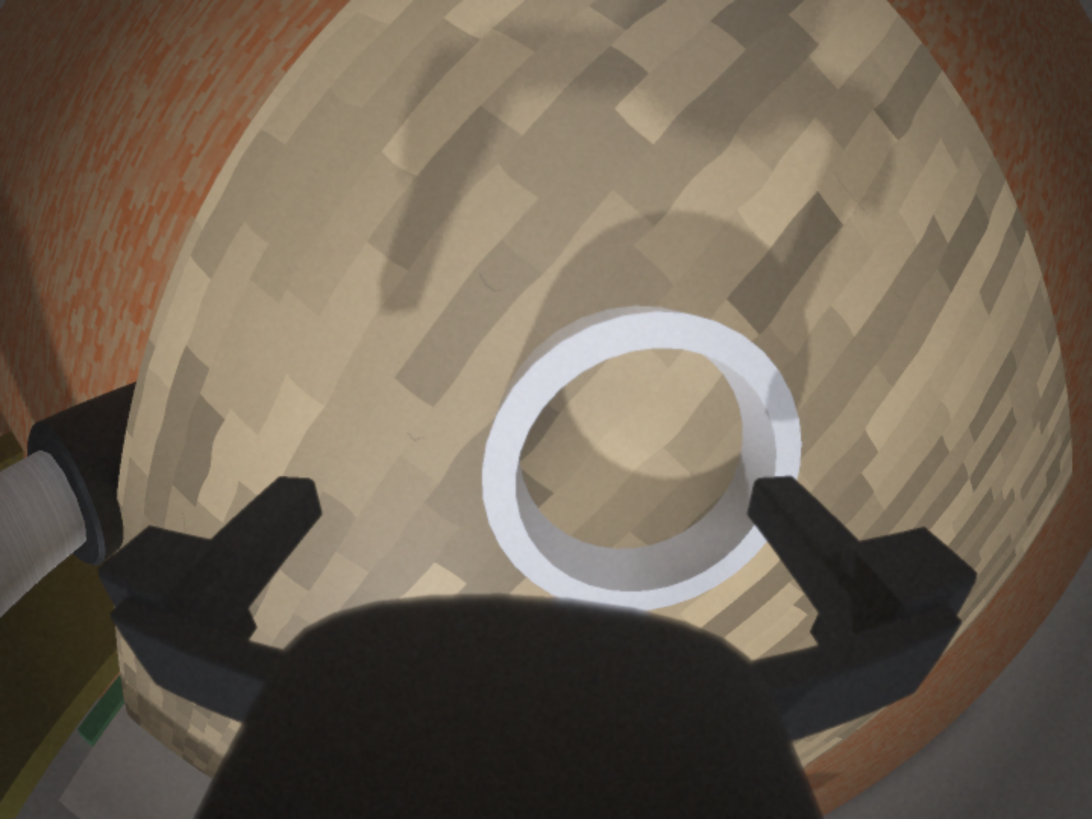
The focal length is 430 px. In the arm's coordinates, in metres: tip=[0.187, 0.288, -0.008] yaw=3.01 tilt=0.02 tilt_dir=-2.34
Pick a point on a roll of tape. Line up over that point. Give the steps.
Roll of tape: pixel (675, 555)
Spot straight below the gripper: (533, 442)
Error right in the picture ≈ 0.049 m
Error up in the picture ≈ -0.039 m
Picture right, in the arm's axes = (cos(yaw), sin(yaw)) = (cos(3.01), sin(3.01)) = (-0.991, 0.131)
Picture up, in the arm's axes = (-sin(yaw), cos(yaw)) = (-0.131, -0.991)
Move = error right * picture right + error up * picture up = 0.049 * (-0.991, 0.131) + (-0.039) * (-0.131, -0.991) = (-0.043, 0.045) m
New position = tip + move = (0.187, 0.288) + (-0.043, 0.045) = (0.144, 0.333) m
Length of the move = sqrt((-0.043)^2 + 0.045^2) = 0.062 m
Lined up already (within 0.02 m)? 0.062 >= 0.02, so no
